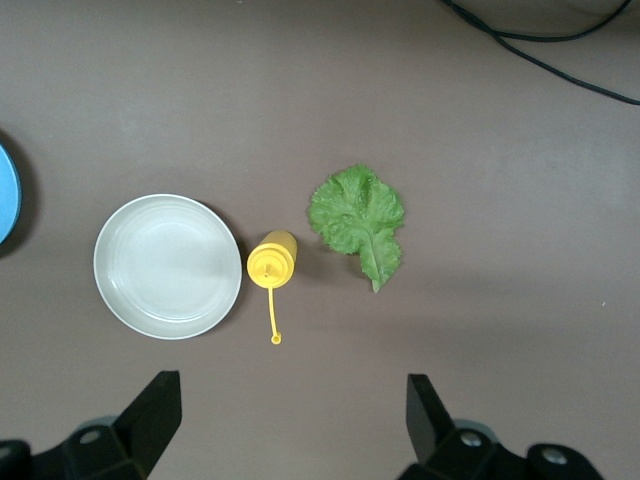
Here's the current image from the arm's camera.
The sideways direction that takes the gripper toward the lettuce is right.
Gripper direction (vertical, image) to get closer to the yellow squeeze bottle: up.
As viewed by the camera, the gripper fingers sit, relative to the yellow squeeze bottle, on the right.
